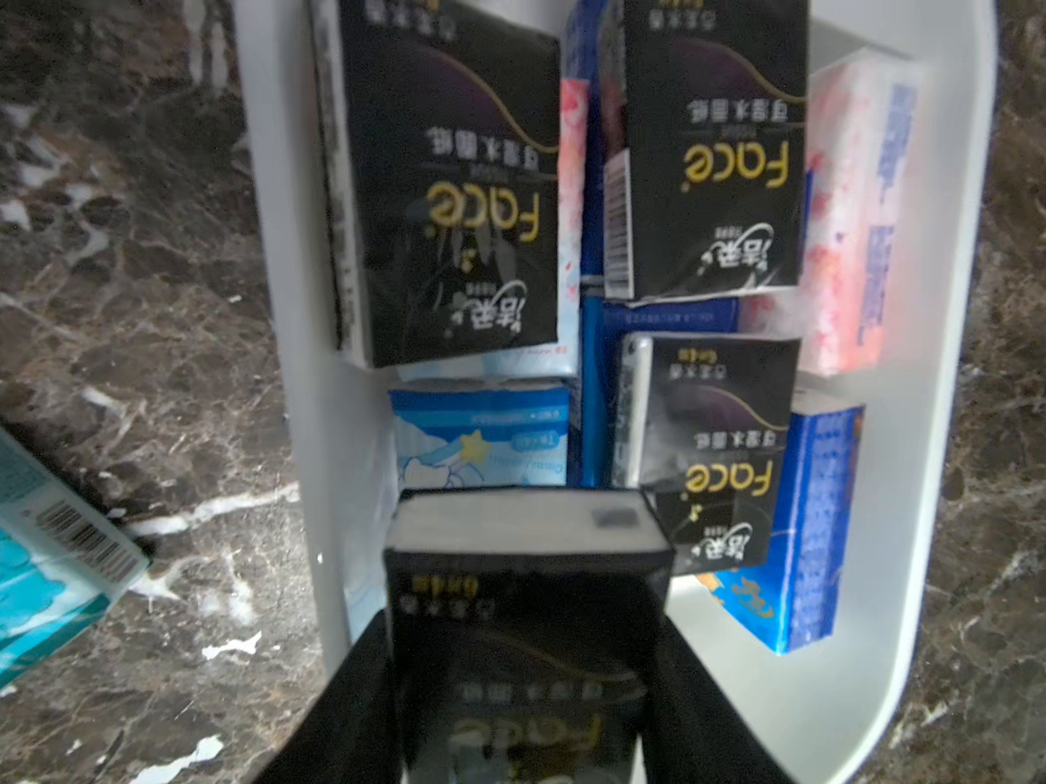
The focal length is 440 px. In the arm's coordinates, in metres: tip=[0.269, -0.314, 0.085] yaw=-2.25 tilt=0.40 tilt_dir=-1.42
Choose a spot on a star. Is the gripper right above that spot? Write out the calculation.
Star: at (474, 449)
Where the gripper would land: (532, 630)
Gap right in the picture ≈ -0.006 m
Gap up in the picture ≈ 0.027 m
Picture right, in the arm's axes = (cos(yaw), sin(yaw)) = (cos(-2.25), sin(-2.25)) = (-0.628, -0.778)
Picture up, in the arm's axes = (-sin(yaw), cos(yaw)) = (0.778, -0.628)
Move = gap right × picture right + gap up × picture up = -0.006 × (-0.628, -0.778) + 0.027 × (0.778, -0.628) = (0.025, -0.012) m
Target = tip + move = (0.269, -0.314) + (0.025, -0.012) = (0.294, -0.326) m
Length of the move = √(0.025² + (-0.012)²) = 0.028 m
Lined up (within 0.02 m)? 0.028 ≥ 0.02, so no
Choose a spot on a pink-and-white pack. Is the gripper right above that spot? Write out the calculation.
Pink-and-white pack: at (859, 204)
Where the gripper would land: (532, 630)
Gap right in the picture ≈ 0.093 m
Gap up in the picture ≈ 0.088 m
Picture right, in the arm's axes = (cos(yaw), sin(yaw)) = (cos(-2.25), sin(-2.25)) = (-0.628, -0.778)
Picture up, in the arm's axes = (-sin(yaw), cos(yaw)) = (0.778, -0.628)
Move = gap right × picture right + gap up × picture up = 0.093 × (-0.628, -0.778) + 0.088 × (0.778, -0.628) = (0.010, -0.128) m
Target = tip + move = (0.269, -0.314) + (0.010, -0.128) = (0.279, -0.442) m
Length of the move = √(0.010² + (-0.128)²) = 0.128 m
Lined up (within 0.02 m)? 0.128 ≥ 0.02, so no
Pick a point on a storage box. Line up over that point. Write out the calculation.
Storage box: at (935, 408)
Where the gripper would land: (532, 630)
Gap right in the picture ≈ 0.115 m
Gap up in the picture ≈ 0.038 m
Picture right, in the arm's axes = (cos(yaw), sin(yaw)) = (cos(-2.25), sin(-2.25)) = (-0.628, -0.778)
Picture up, in the arm's axes = (-sin(yaw), cos(yaw)) = (0.778, -0.628)
Move = gap right × picture right + gap up × picture up = 0.115 × (-0.628, -0.778) + 0.038 × (0.778, -0.628) = (-0.043, -0.113) m
Target = tip + move = (0.269, -0.314) + (-0.043, -0.113) = (0.226, -0.427) m
Length of the move = √((-0.043)² + (-0.113)²) = 0.121 m
Lined up already (within 0.02 m)? 0.121 ≥ 0.02, so no
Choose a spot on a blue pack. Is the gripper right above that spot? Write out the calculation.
Blue pack: at (813, 530)
Where the gripper would land: (532, 630)
Gap right in the picture ≈ 0.091 m
Gap up in the picture ≈ 0.002 m
Picture right, in the arm's axes = (cos(yaw), sin(yaw)) = (cos(-2.25), sin(-2.25)) = (-0.628, -0.778)
Picture up, in the arm's axes = (-sin(yaw), cos(yaw)) = (0.778, -0.628)
Move = gap right × picture right + gap up × picture up = 0.091 × (-0.628, -0.778) + 0.002 × (0.778, -0.628) = (-0.056, -0.072) m
Target = tip + move = (0.269, -0.314) + (-0.056, -0.072) = (0.213, -0.386) m
Length of the move = √((-0.056)² + (-0.072)²) = 0.091 m
Lined up (within 0.02 m)? 0.091 ≥ 0.02, so no
